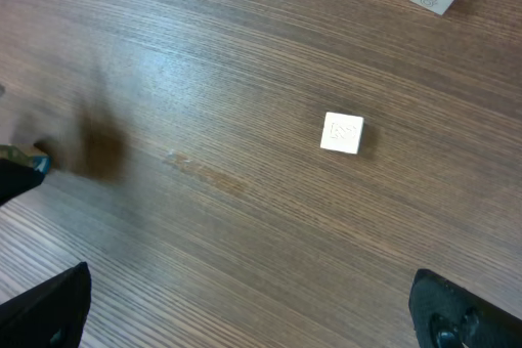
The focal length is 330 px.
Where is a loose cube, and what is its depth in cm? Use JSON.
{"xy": [342, 131], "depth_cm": 27.6}
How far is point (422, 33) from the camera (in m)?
0.288
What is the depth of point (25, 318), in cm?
6.8
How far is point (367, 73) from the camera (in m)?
0.299
